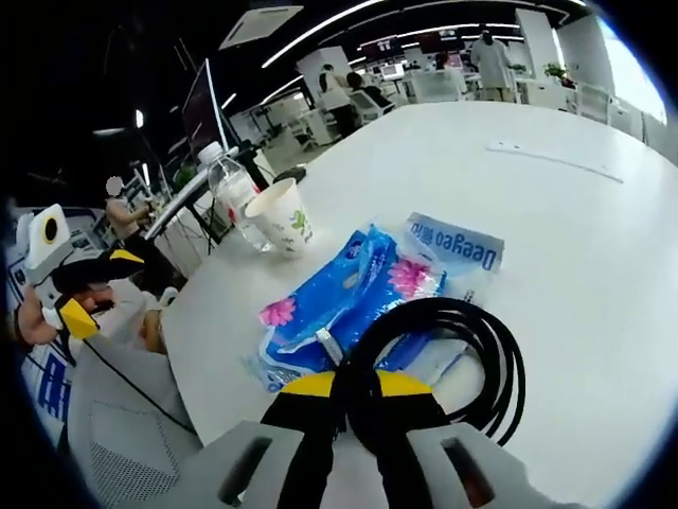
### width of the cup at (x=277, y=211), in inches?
2.2 in

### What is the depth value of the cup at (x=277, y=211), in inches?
8.7 in

